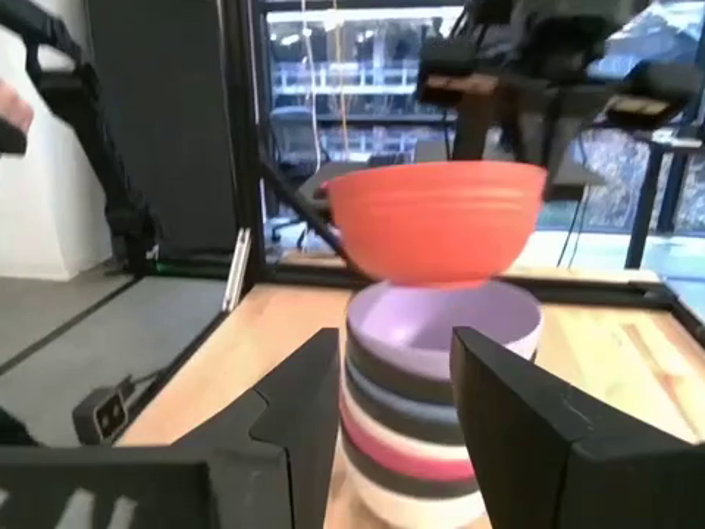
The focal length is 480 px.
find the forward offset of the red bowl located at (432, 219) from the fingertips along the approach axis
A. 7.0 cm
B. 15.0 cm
B
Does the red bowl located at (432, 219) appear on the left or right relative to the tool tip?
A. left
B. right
B
